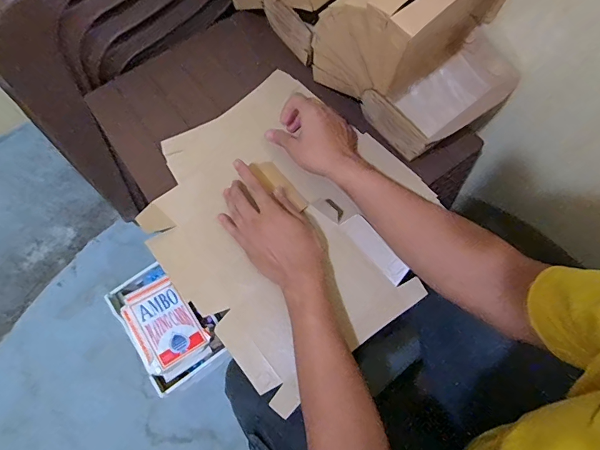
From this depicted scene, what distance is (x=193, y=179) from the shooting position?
574 mm

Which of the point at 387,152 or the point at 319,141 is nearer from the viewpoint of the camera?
the point at 319,141

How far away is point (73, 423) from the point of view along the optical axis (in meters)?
0.976

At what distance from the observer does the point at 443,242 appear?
1.485 feet

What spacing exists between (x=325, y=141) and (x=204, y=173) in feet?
0.619

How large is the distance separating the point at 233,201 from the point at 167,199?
0.098 meters

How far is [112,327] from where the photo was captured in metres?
1.067

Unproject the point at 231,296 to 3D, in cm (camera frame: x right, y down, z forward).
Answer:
(-8.6, 9.1, 51.0)

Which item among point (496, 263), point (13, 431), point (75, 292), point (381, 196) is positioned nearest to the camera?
point (496, 263)

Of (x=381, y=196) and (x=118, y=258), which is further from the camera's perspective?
(x=118, y=258)

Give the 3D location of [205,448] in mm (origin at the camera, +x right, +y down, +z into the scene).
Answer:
(-235, 556, 999)

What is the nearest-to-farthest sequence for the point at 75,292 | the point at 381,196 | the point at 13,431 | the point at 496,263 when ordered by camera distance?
the point at 496,263, the point at 381,196, the point at 13,431, the point at 75,292

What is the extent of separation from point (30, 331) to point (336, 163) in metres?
1.028

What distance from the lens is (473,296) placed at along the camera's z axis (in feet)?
1.406

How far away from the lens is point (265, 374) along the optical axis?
482 mm

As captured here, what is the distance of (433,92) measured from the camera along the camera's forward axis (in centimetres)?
56.8

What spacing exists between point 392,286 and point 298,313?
0.136 meters

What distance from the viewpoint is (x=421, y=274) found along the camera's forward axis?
0.474 metres

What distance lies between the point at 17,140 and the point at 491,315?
1.462 m

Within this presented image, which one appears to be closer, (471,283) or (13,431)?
(471,283)

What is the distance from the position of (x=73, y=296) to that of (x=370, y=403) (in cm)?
98.4

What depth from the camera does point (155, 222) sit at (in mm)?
543

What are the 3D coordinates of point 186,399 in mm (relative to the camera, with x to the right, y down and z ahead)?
(-289, 446, 1028)
